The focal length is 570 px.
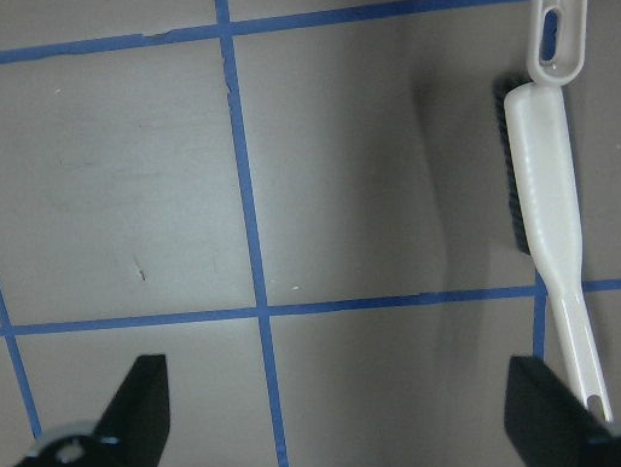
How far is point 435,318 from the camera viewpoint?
0.497 m

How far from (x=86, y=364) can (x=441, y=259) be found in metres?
0.337

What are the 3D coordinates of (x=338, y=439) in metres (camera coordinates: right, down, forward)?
(0.027, 0.196, 0.540)

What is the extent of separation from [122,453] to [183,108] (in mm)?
375

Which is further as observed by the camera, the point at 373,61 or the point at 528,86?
the point at 373,61

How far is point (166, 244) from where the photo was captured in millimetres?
481

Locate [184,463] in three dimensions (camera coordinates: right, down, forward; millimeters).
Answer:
(-124, 227, 554)

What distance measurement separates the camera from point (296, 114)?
0.443 m

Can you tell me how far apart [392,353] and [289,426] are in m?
0.123

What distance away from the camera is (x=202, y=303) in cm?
49.8

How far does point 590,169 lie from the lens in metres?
0.452

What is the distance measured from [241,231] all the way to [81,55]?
185mm

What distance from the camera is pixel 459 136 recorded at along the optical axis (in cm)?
44.6

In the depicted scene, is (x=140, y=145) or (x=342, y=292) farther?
(x=342, y=292)

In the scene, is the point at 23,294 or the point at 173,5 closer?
the point at 173,5

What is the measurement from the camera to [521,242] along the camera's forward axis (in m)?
0.472

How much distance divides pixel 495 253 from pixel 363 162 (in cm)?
13.6

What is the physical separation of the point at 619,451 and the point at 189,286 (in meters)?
0.424

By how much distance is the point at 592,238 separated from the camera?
470mm

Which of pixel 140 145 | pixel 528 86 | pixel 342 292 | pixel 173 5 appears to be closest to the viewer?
pixel 528 86

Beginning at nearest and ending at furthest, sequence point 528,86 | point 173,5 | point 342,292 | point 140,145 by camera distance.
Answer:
point 528,86 → point 173,5 → point 140,145 → point 342,292

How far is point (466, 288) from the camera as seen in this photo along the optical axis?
48.6 centimetres

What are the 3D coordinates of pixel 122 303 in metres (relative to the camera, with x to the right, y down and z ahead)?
(-0.167, 0.062, 0.500)
